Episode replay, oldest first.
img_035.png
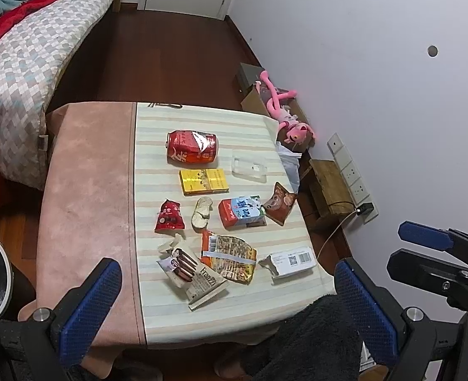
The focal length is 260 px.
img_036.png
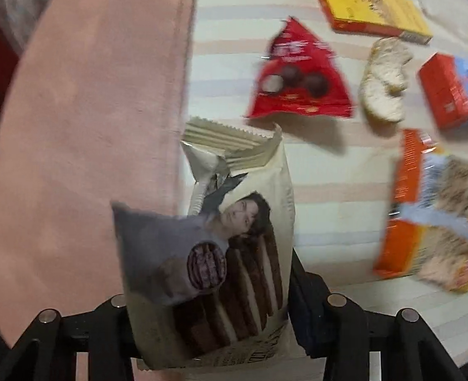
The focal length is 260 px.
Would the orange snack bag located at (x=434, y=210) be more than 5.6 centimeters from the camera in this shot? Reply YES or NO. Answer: YES
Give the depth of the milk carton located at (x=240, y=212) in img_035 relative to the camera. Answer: roughly 51.9 centimeters
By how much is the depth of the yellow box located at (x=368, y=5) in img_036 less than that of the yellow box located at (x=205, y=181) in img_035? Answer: 42.2 centimeters
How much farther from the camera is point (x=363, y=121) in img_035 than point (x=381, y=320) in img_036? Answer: 94.1 centimeters
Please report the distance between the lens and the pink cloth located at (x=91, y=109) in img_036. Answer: roughly 14.1 centimeters
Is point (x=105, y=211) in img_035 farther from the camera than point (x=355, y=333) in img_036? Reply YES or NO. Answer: YES
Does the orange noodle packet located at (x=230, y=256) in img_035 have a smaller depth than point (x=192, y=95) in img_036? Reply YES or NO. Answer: NO
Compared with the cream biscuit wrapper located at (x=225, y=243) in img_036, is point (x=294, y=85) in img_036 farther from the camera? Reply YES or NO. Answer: YES
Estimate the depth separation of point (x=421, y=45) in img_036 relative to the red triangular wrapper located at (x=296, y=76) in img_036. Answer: roughly 2.8 centimeters
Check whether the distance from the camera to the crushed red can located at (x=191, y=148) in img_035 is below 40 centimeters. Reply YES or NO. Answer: NO
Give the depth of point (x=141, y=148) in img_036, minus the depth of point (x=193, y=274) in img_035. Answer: -26.4 centimeters
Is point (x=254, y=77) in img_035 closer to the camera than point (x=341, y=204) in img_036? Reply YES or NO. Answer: NO
